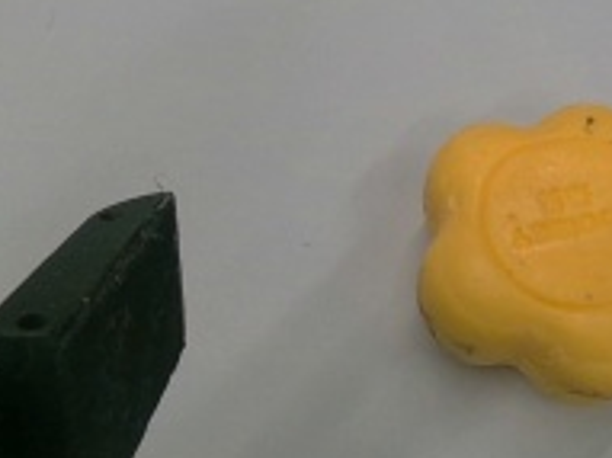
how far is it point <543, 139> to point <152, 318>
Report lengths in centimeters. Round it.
It comes to 10 centimeters.

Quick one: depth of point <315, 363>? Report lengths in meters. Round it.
Point <315, 363> sits about 0.17 meters away.

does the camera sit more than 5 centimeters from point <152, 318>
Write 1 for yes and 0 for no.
1

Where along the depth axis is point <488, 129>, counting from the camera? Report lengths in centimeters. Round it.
Roughly 15 centimeters.

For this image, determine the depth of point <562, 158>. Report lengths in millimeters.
The camera is 141 millimeters from point <562, 158>.

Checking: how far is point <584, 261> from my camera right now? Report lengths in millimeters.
Its depth is about 133 millimeters.

